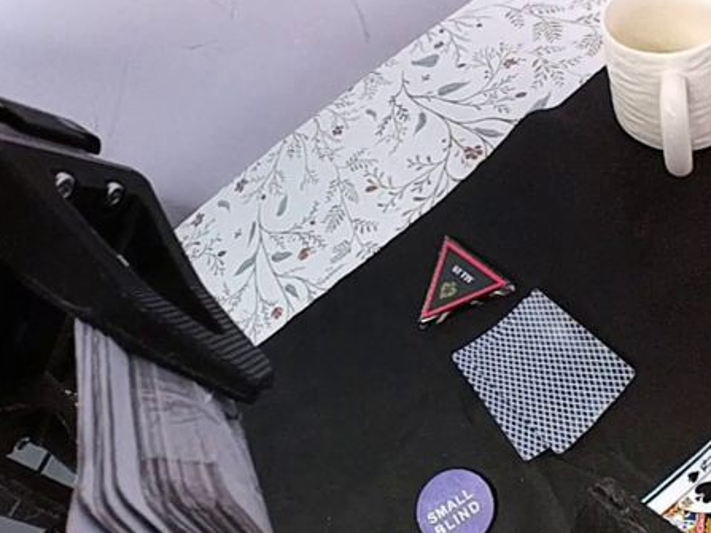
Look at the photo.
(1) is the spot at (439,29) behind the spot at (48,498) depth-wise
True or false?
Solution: true
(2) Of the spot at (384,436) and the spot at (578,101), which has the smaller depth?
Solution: the spot at (384,436)
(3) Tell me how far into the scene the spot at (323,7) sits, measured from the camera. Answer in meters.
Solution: approximately 0.552 m
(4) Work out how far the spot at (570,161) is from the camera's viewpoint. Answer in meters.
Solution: approximately 0.362 m
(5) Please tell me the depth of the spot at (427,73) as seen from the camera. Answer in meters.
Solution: approximately 0.506 m
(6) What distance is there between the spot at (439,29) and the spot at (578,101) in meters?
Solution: approximately 0.210 m
